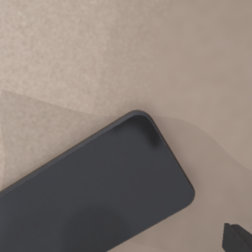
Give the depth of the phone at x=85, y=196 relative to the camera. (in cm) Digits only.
17.6
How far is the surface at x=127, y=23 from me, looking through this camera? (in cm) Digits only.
16.4
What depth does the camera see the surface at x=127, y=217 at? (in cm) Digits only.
18.3
